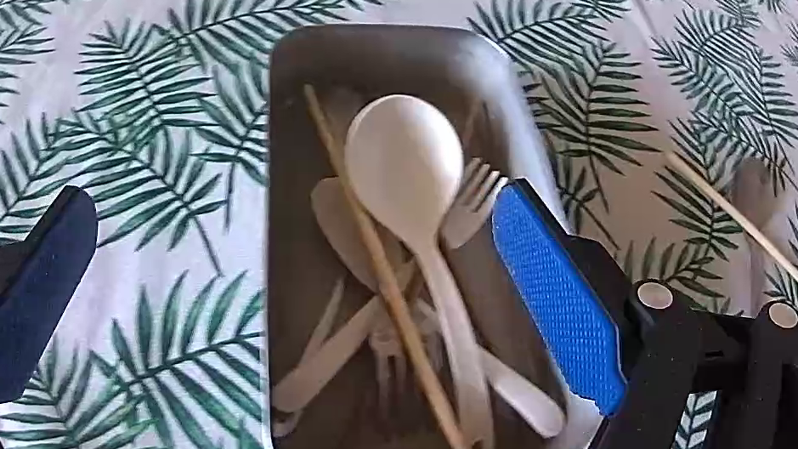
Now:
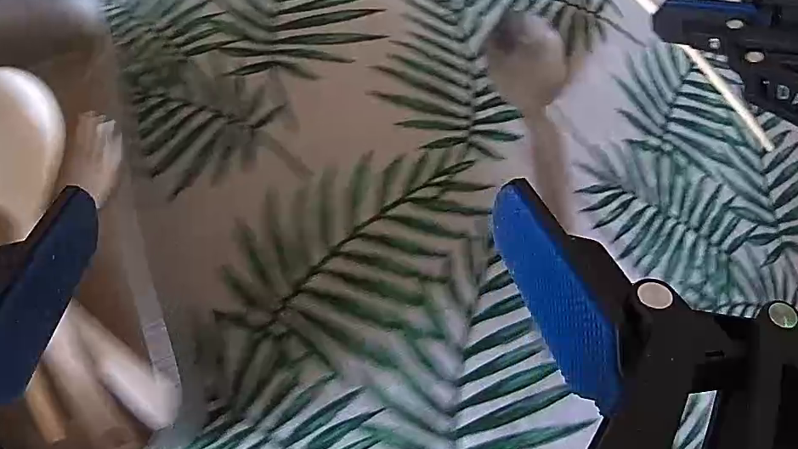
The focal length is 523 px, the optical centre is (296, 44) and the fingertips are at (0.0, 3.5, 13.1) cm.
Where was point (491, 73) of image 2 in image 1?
[725, 197]
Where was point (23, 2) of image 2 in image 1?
[426, 39]
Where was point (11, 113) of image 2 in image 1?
[417, 140]
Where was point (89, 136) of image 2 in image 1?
[473, 181]
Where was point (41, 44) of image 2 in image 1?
[427, 81]
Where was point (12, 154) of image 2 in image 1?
[409, 177]
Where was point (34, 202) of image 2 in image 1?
[424, 227]
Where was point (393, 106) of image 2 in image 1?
[667, 206]
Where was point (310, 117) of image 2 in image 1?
[616, 203]
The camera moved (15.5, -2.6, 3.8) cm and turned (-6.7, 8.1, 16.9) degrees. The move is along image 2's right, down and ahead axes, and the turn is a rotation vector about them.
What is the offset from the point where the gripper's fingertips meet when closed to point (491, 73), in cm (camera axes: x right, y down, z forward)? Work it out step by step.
In image 1: (725, 197)
Lens distortion: too large to triangulate
Estimated depth ~ 25.1 cm
Right of the camera ~ 9.8 cm
Down from the camera ~ 1.4 cm
From the fingertips = (right, down, depth) - fingertips = (9.8, 1.4, 25.1) - (0.0, 3.5, 13.1) = (9.8, -2.1, 12.0) cm
If I closed now, would that point be between the fingertips? no
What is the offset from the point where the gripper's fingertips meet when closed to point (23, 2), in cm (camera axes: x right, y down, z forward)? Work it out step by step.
In image 1: (426, 39)
Lens distortion: too large to triangulate
Estimated depth ~ 23.2 cm
Right of the camera ~ -13.4 cm
Down from the camera ~ -2.1 cm
From the fingertips = (right, down, depth) - fingertips = (-13.4, -2.1, 23.2) - (0.0, 3.5, 13.1) = (-13.4, -5.6, 10.1) cm
If I closed now, would that point be between the fingertips? no
